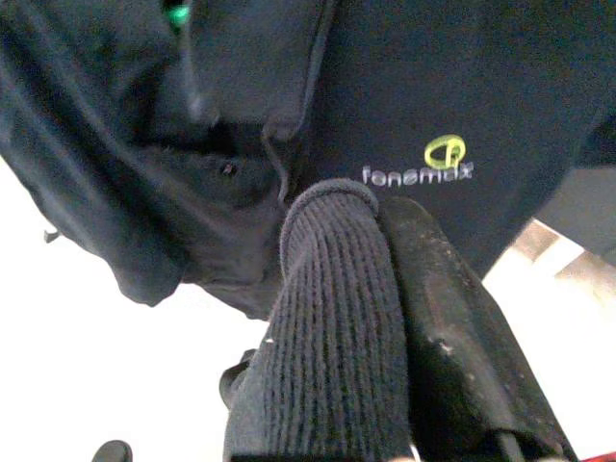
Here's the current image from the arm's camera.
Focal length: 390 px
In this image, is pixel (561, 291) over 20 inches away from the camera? Yes
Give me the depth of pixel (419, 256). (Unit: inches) Approx. 3 inches
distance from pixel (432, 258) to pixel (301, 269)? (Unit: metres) Approx. 0.02 metres
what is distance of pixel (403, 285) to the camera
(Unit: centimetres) Approx. 6 centimetres
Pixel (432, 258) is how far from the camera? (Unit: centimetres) Approx. 7 centimetres
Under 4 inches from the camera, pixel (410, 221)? Yes
